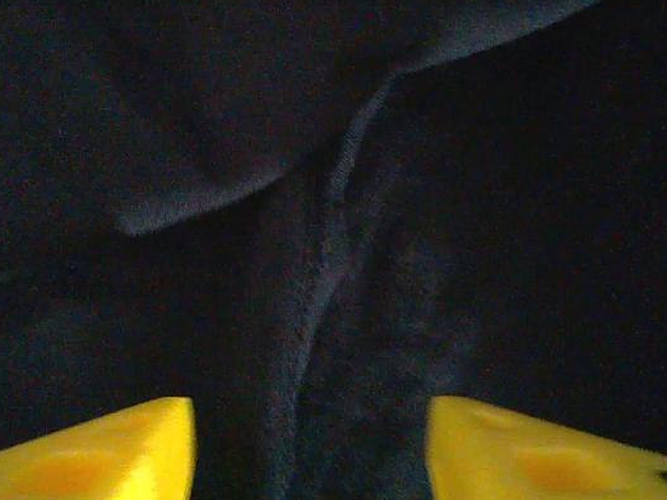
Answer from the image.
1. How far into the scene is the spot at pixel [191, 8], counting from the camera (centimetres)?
11 centimetres.
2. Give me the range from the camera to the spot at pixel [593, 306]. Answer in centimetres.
12 centimetres.
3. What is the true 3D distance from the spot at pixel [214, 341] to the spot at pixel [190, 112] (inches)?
2 inches.
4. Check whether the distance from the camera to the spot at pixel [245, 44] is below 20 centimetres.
Yes.
